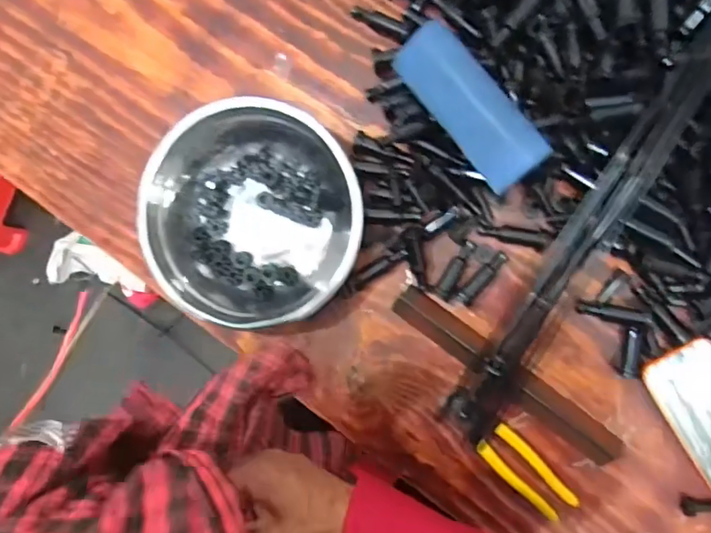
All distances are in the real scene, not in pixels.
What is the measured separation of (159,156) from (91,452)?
1.085ft

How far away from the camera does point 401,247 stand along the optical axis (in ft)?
1.82

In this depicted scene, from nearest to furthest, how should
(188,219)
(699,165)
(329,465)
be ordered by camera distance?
(699,165), (329,465), (188,219)

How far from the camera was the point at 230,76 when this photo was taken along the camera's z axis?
593 millimetres

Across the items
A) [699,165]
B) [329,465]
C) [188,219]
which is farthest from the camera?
[188,219]

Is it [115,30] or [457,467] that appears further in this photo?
[115,30]

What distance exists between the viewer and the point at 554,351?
53.3cm

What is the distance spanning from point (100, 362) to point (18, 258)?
0.38m

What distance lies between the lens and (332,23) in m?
0.57

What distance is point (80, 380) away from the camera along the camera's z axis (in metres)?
1.41

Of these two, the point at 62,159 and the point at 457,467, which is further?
the point at 62,159

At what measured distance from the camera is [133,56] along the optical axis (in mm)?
625

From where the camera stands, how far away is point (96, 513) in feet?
0.86

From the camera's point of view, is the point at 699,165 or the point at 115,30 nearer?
the point at 699,165

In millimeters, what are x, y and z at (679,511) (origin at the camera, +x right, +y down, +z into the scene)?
(328, 248, 521)

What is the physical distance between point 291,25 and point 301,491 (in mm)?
464

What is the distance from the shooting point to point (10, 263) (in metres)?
1.50

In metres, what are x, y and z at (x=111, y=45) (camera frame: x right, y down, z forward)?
(-0.280, -0.254, 0.631)

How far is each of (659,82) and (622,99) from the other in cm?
3.0

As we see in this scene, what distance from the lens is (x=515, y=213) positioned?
541 mm

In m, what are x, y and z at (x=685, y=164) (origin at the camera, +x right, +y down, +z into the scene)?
(0.303, -0.094, 0.479)

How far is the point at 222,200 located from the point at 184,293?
10.9 cm

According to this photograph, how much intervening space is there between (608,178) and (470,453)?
0.30 m
